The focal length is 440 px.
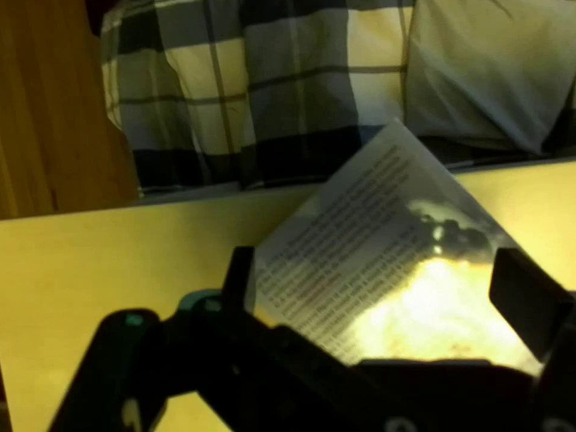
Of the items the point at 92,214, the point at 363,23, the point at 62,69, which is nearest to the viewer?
the point at 92,214

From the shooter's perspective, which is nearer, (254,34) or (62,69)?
(254,34)

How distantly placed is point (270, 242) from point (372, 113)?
1.371ft

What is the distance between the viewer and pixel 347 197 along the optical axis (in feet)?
0.672

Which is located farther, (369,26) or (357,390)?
(369,26)

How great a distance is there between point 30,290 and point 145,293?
2.81 inches

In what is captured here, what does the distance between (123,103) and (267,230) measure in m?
0.539

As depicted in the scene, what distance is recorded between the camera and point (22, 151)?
4.702 feet

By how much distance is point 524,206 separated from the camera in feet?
0.701

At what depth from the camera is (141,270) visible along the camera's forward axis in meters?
0.250

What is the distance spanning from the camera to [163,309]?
25.1cm

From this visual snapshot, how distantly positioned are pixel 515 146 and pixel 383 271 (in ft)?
1.569

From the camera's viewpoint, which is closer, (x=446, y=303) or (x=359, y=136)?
(x=446, y=303)

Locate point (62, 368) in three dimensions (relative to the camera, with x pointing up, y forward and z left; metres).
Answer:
(-0.091, 0.264, 0.135)

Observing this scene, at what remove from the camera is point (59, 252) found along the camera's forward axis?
0.836 feet

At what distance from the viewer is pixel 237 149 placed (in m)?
0.661

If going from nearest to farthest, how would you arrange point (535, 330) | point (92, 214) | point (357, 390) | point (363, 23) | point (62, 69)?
1. point (357, 390)
2. point (535, 330)
3. point (92, 214)
4. point (363, 23)
5. point (62, 69)

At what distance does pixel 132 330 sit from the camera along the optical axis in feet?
0.339

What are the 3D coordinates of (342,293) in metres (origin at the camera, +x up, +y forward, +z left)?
(-0.037, 0.211, -0.026)

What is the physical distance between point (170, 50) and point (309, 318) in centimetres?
54.9

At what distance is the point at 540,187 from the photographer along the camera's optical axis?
0.211 meters

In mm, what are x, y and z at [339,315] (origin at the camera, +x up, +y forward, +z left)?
(-48, 212, -25)

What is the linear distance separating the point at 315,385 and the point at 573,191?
18.8cm
